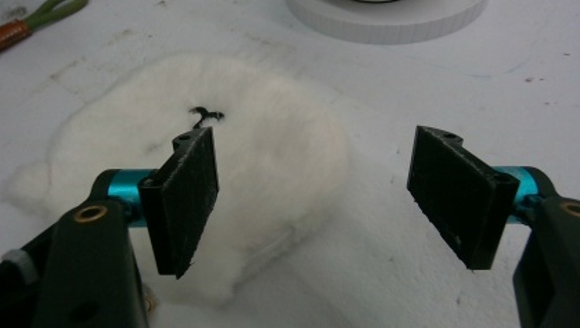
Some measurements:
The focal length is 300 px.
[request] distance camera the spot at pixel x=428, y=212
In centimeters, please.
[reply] 9.9 centimeters
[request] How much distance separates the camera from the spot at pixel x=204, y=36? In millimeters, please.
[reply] 245 millimeters
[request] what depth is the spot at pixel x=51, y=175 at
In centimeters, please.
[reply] 17.2 centimeters
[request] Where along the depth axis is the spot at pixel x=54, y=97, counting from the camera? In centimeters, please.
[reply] 21.9 centimeters
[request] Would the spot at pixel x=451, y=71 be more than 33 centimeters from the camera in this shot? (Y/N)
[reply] N
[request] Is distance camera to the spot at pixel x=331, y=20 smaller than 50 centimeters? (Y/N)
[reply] Y
